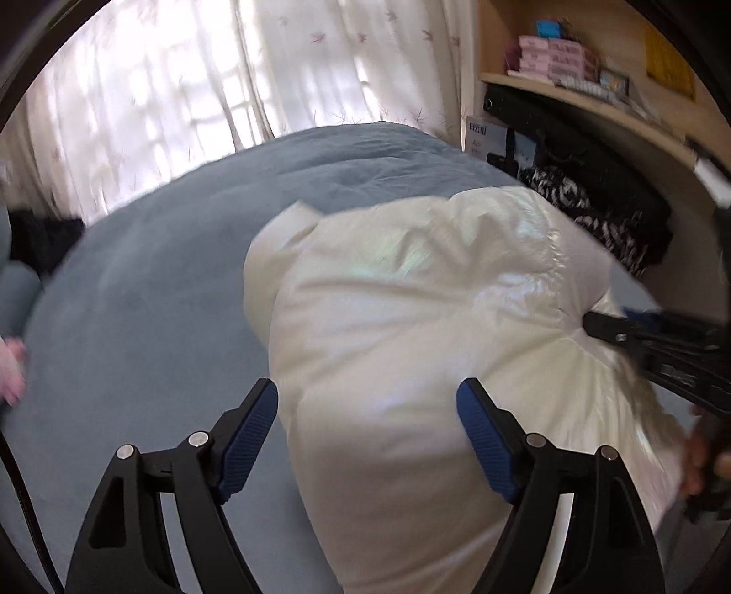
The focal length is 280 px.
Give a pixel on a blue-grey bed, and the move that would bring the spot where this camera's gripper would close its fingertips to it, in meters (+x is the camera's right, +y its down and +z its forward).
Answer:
(136,297), offset (-0.376, -0.056, 0.226)

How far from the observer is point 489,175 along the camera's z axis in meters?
0.536

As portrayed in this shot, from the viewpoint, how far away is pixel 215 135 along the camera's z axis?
824mm

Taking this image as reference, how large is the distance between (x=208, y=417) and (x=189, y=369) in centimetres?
6.8

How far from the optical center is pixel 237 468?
6.8 cm

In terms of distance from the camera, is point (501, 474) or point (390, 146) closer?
point (501, 474)

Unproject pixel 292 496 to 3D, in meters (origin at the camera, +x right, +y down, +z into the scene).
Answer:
(-0.055, 0.145, 0.180)

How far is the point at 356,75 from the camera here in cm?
81.3

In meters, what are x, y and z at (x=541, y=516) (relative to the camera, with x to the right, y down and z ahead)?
(0.040, 0.046, 0.041)

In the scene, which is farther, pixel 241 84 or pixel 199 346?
pixel 241 84

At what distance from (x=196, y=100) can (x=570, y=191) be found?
4.323 feet

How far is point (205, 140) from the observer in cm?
82.3

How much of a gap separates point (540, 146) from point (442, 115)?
0.404 m

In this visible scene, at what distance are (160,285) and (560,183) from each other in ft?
3.409

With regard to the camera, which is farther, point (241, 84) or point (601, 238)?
point (241, 84)

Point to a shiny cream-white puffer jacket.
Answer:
(411, 297)

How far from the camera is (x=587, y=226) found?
0.569m

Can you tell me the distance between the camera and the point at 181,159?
82.1cm

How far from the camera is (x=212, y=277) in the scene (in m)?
0.366
